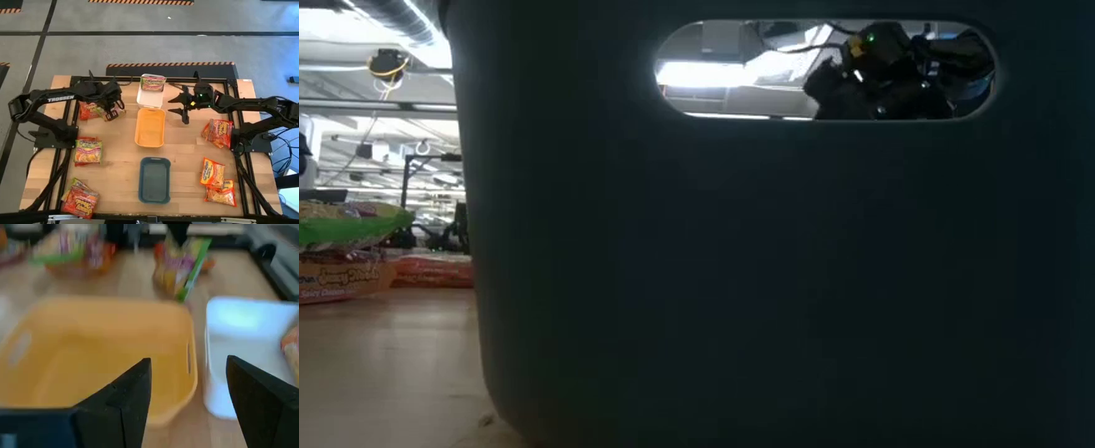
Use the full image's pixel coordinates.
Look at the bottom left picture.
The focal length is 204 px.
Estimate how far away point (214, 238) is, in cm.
59.9
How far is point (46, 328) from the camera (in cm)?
27.4
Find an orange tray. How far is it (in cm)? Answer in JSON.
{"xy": [86, 348], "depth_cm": 30.9}
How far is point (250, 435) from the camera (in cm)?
8.0
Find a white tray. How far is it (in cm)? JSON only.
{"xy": [248, 330], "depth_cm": 33.1}
